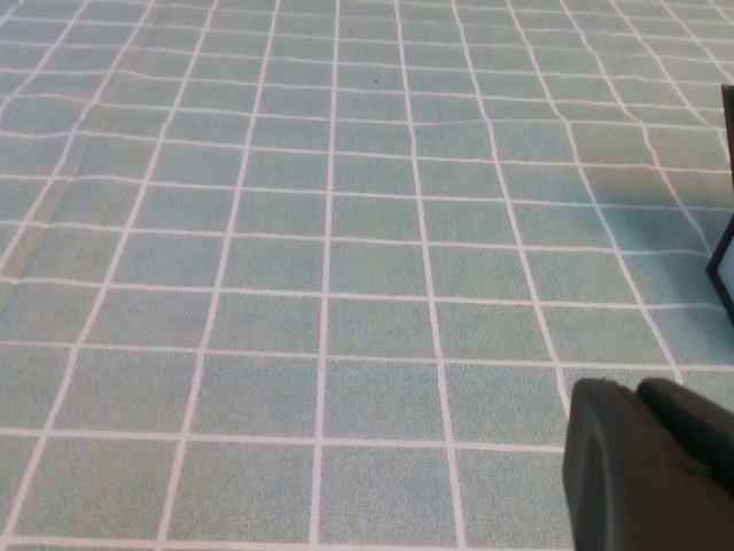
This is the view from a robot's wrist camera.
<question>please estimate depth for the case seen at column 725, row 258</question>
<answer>About 32.2 cm.</answer>
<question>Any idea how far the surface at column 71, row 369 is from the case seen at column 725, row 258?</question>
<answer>About 28.5 cm.</answer>
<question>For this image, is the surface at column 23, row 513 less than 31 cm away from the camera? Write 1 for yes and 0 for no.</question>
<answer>1</answer>
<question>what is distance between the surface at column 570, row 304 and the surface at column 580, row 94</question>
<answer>About 21.3 cm.</answer>
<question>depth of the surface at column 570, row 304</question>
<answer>About 31.0 cm.</answer>
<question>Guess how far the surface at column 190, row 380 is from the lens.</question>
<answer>About 26.4 cm.</answer>
